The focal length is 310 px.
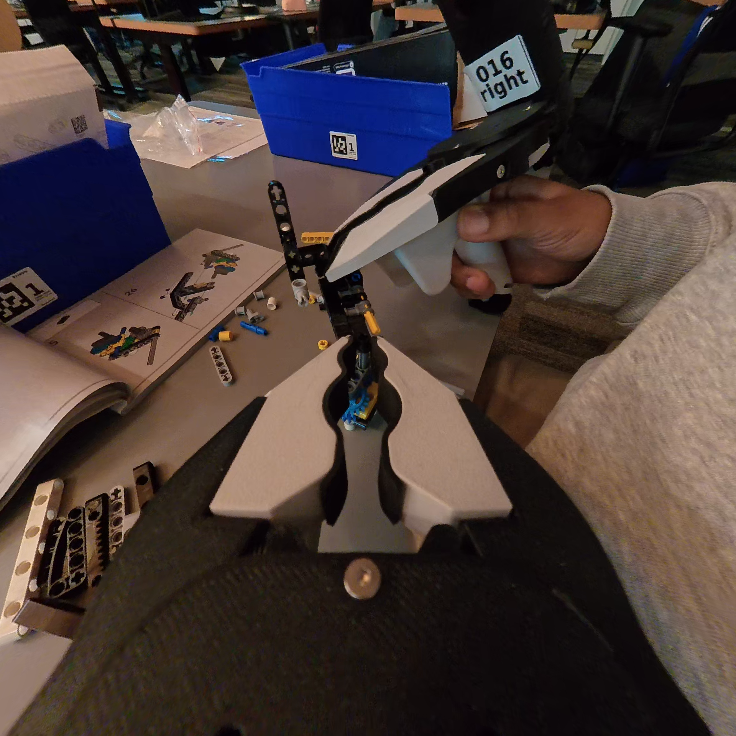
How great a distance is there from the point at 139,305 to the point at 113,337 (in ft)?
0.124

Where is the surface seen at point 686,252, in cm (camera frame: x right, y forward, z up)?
(20.7, 20.1, 7.5)

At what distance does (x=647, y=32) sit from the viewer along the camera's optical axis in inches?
39.41

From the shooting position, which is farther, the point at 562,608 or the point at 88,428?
the point at 88,428

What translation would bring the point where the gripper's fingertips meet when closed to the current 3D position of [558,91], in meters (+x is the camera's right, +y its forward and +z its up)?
(0.109, 0.025, 0.145)

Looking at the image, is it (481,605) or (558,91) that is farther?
(558,91)

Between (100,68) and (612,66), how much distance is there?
4231 mm

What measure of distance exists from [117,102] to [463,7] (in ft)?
14.912

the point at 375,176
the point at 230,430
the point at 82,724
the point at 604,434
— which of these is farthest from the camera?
the point at 375,176

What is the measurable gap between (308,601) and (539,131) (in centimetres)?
21.2

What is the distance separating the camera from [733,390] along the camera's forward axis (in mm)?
121

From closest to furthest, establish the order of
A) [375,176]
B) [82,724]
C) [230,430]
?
[82,724], [230,430], [375,176]

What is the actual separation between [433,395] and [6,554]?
0.220 meters

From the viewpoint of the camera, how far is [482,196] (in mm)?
181

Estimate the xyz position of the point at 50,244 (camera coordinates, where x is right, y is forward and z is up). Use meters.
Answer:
(-0.236, 0.229, 0.092)

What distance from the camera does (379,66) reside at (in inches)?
14.96

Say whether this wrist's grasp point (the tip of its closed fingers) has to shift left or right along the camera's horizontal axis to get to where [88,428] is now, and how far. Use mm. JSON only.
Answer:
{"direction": "left", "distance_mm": 174}

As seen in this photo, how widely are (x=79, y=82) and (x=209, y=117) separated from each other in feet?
1.602

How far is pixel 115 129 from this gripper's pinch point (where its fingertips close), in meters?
0.280

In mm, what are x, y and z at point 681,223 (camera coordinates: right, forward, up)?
(203, 199, 93)

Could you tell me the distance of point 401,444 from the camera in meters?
0.080

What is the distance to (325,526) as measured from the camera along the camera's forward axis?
0.526ft

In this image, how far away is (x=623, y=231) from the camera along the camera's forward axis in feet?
0.648

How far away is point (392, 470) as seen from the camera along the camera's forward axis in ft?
0.239

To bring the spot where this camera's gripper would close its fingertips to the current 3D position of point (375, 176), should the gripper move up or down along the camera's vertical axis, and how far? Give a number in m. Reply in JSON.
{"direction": "up", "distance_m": 0.252}

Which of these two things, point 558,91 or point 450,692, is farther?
point 558,91

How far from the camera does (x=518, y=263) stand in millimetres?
229
